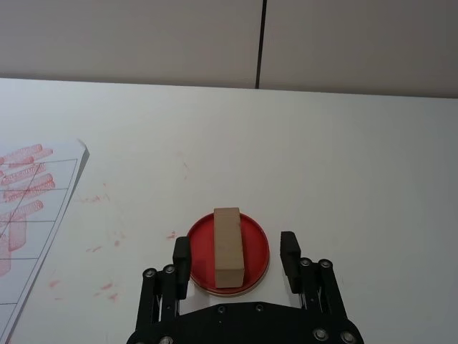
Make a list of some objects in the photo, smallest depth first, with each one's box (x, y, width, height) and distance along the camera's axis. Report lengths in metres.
1. wooden block: [214, 208, 31, 80]; 0.180 m
2. red round lid: [187, 214, 83, 82]; 0.213 m
3. white paper sheet: [0, 140, 89, 204]; 0.267 m

